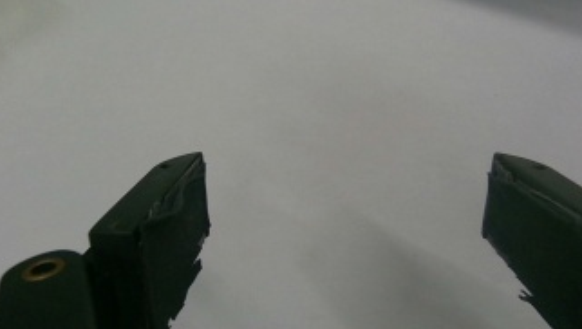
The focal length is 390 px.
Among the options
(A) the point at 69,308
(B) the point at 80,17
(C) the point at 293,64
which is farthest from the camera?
(B) the point at 80,17

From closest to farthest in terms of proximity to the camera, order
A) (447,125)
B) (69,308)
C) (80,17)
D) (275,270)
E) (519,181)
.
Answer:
(69,308) → (519,181) → (275,270) → (447,125) → (80,17)

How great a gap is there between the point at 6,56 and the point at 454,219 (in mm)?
236

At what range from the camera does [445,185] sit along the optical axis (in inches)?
5.65

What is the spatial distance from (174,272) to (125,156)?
0.343ft

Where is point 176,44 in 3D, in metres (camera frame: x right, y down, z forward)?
(-0.059, -0.062, 0.205)

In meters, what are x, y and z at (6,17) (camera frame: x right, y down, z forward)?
(-0.166, -0.086, 0.236)

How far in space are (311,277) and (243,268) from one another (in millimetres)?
24

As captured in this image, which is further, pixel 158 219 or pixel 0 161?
pixel 0 161

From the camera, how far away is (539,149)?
0.147 m

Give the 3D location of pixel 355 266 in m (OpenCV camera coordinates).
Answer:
(0.022, 0.034, 0.132)

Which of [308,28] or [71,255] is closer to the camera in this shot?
[71,255]

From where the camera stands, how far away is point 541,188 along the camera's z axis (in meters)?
0.074

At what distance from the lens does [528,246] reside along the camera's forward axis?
7.7cm

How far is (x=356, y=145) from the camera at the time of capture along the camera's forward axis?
0.158 m

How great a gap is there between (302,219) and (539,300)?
0.083 m

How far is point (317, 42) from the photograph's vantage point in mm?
193

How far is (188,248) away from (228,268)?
0.174 ft

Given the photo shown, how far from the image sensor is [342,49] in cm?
18.9

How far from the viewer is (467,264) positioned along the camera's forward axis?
12.8cm

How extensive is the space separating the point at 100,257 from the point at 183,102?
0.124m

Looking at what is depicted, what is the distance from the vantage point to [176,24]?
21.5 centimetres

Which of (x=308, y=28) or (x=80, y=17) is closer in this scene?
(x=308, y=28)
